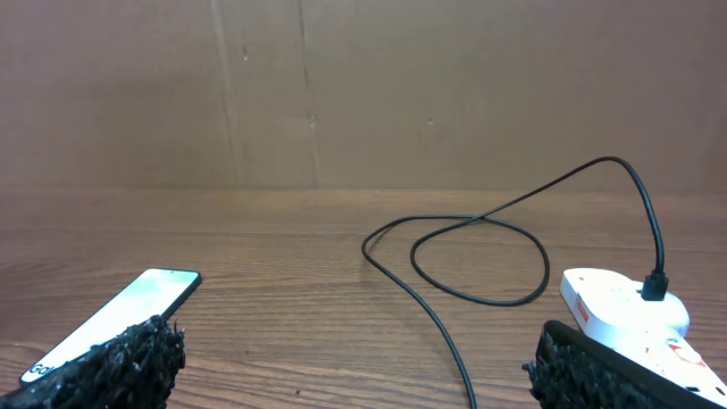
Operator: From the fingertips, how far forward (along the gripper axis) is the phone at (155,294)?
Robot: Roughly 0.24 m
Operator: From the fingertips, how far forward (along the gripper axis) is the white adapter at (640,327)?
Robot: Roughly 0.14 m
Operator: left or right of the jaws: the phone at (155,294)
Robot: Left
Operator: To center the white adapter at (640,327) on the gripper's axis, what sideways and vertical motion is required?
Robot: 0.20 m right, then 0.12 m down
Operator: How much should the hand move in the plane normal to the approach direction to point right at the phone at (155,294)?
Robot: 0.22 m left, then 0.18 m down
